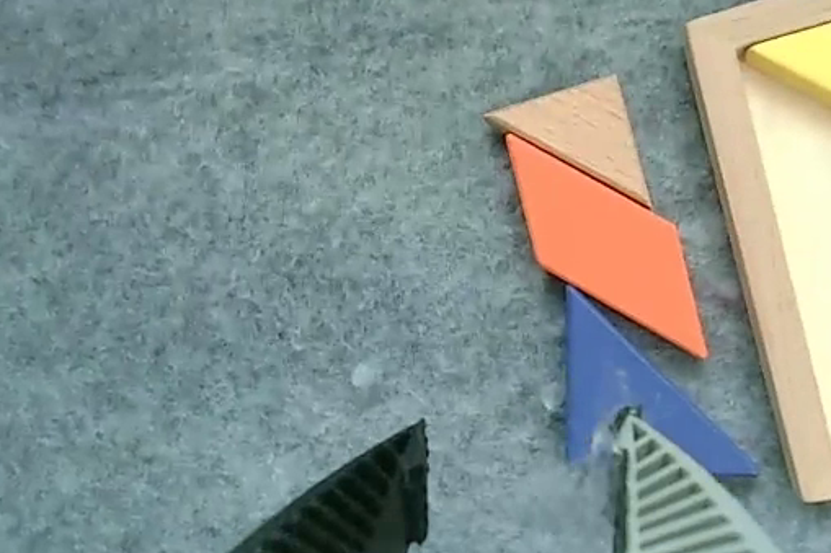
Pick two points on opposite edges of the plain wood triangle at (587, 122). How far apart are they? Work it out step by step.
True size ≈ 2.3 cm
Endpoints: (567, 162), (611, 76)
Size in pixels = √((611 - 567)² + (162 - 76)²) = 97 px
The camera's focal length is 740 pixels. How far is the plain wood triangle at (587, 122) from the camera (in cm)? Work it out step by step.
Depth = focal length × true size / size in pixels = 740 × 2.3 / 97 = 17.5 cm
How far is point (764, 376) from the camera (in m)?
0.18
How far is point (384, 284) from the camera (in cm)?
20.3
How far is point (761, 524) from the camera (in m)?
0.19
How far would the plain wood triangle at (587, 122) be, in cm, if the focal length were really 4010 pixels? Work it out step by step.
Depth = focal length × true size / size in pixels = 4010 × 2.3 / 97 = 95.1 cm
